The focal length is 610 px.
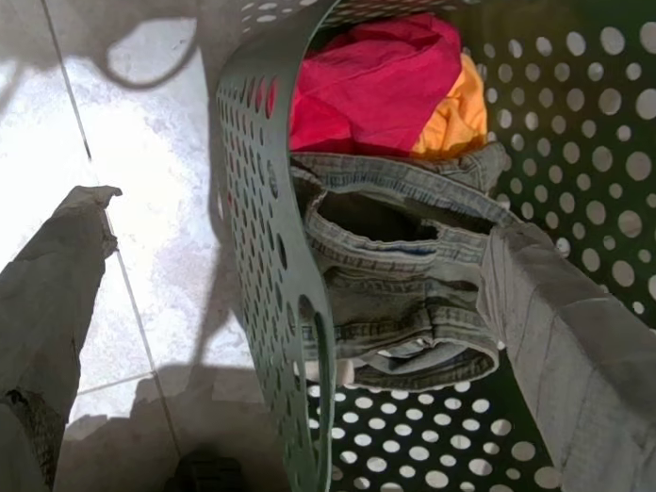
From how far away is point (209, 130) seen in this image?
61.2 cm

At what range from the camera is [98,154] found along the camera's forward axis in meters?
0.577

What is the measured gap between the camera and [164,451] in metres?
0.679

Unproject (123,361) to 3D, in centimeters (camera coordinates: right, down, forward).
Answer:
(-22.4, 12.7, 64.4)

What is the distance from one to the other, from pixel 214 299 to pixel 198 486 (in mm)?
195

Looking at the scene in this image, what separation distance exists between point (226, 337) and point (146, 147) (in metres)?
0.225

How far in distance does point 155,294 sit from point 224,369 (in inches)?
4.61

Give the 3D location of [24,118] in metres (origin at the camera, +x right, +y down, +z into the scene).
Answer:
(-0.287, -0.121, 0.544)

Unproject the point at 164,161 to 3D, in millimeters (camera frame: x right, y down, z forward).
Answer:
(-166, -85, 603)

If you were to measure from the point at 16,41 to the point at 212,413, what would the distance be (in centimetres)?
43.7

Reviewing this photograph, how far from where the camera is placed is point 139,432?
665 millimetres

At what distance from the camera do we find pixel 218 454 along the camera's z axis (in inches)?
27.42

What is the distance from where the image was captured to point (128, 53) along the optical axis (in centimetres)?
56.2

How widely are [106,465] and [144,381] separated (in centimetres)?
11.3

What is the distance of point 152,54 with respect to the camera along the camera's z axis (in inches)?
22.47

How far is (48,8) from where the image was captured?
20.73 inches

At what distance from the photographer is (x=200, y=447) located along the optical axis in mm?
692
